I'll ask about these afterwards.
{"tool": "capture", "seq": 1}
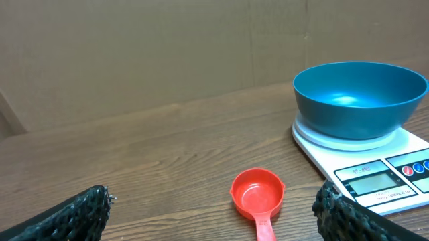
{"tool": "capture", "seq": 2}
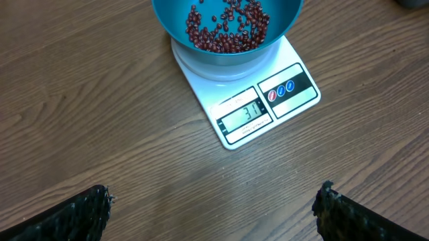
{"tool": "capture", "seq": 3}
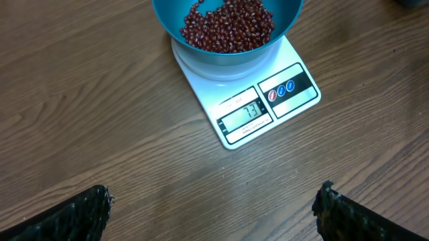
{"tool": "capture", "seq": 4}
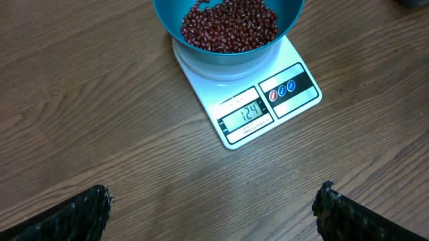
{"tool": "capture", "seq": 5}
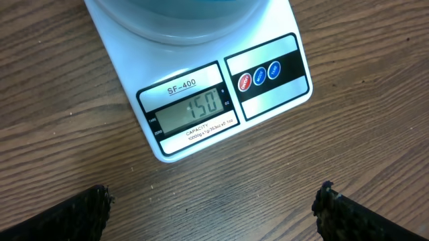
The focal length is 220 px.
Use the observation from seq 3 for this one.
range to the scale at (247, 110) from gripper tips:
0.21 m
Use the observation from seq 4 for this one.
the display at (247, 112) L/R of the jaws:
right
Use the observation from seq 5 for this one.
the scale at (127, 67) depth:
0.16 m
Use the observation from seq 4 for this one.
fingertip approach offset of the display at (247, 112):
0.20 m
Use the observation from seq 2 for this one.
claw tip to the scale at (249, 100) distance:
0.21 m
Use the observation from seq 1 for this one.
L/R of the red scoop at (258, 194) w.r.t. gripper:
right
